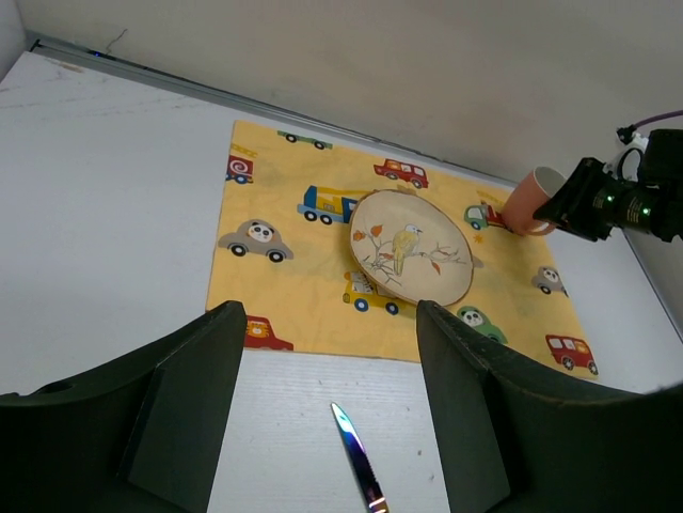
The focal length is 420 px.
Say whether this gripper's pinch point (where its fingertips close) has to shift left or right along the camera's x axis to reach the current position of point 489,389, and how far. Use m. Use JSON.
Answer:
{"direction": "right", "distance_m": 0.032}

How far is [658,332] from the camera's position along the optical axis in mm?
726

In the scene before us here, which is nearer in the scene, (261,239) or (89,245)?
(89,245)

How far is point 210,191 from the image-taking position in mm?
540

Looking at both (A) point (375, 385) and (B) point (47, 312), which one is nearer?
(B) point (47, 312)

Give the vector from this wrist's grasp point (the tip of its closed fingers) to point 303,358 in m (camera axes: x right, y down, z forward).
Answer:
(-0.039, 0.089, 0.309)

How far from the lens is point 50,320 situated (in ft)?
1.272

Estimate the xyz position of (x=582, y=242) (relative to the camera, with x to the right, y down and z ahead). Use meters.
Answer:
(0.457, -0.039, 0.797)

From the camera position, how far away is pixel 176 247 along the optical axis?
18.81 inches

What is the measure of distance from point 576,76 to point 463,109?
18.5cm

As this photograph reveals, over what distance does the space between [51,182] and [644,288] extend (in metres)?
0.969

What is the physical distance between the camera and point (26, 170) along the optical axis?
0.462m

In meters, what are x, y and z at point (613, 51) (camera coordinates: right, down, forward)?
(0.422, -0.331, 0.649)

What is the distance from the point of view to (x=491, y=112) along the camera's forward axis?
2.394 ft

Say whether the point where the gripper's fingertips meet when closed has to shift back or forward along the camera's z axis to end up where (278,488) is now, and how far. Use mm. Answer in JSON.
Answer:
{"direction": "forward", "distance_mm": 229}

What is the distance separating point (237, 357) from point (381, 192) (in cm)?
51.6

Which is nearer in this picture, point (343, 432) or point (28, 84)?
point (343, 432)

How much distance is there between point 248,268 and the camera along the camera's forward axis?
1.627 ft

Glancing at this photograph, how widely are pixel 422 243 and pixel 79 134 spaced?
0.475 m

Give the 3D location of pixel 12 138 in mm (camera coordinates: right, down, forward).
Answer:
(-385, -144, 478)

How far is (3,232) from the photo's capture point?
0.416 metres

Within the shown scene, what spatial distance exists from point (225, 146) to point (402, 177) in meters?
0.289

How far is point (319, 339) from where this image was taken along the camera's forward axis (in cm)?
47.8

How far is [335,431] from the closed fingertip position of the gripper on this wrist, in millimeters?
319

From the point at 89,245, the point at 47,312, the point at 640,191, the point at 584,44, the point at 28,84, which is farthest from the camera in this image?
the point at 584,44

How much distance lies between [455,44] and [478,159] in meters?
0.248

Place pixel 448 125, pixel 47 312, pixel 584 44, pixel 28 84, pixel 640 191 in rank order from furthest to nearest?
pixel 448 125 > pixel 584 44 > pixel 28 84 > pixel 640 191 > pixel 47 312
